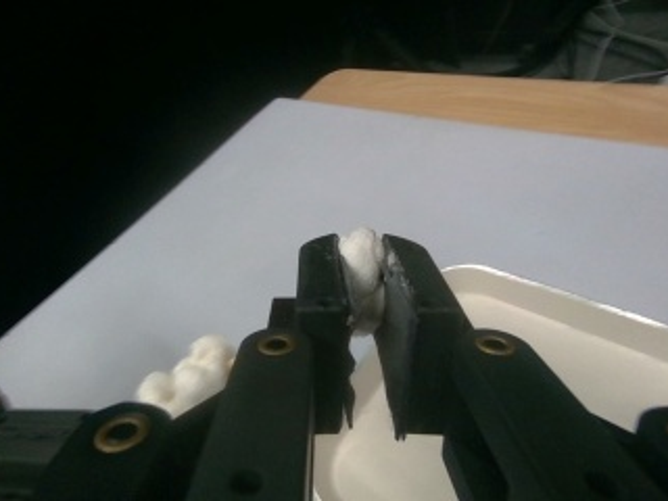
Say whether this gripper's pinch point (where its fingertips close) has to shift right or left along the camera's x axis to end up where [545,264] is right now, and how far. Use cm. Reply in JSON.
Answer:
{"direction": "right", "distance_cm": 11.9}

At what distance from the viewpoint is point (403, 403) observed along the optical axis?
8.2 centimetres

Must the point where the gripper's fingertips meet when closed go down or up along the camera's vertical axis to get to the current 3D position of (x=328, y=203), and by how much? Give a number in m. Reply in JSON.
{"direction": "up", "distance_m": 0.045}

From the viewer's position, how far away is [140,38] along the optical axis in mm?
870

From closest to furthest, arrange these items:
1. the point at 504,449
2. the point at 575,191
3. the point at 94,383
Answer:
the point at 504,449
the point at 575,191
the point at 94,383

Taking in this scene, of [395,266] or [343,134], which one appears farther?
[343,134]

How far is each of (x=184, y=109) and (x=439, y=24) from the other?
34.75 inches

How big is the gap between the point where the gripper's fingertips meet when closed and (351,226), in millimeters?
233

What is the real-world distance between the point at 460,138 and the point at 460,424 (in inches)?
13.00

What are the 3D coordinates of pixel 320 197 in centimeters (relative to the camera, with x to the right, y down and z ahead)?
(-1.2, -4.5, 38.3)

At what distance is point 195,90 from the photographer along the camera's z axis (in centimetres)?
97.4

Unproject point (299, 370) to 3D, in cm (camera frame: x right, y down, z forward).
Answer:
(-0.5, 1.8, 6.6)

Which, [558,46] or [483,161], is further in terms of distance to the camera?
[558,46]

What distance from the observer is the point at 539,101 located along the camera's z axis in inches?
15.75

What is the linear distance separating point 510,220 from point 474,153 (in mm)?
78

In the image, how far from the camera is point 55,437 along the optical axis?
0.499ft

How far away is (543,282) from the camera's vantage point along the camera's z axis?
0.854 ft

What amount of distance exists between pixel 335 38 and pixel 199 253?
1.144 m

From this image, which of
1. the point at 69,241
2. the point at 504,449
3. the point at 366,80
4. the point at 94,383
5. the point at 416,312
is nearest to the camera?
the point at 504,449

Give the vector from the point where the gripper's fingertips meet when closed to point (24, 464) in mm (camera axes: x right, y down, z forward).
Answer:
(-100, 60, 23)

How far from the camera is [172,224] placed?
434 mm

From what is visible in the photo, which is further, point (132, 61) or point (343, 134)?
point (132, 61)

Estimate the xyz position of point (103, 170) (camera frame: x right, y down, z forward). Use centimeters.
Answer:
(-43.8, -15.3, 84.1)

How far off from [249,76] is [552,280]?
0.996 metres

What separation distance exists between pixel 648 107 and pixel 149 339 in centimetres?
41.7

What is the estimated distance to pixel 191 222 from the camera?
42.4cm

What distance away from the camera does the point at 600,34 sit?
144.7cm
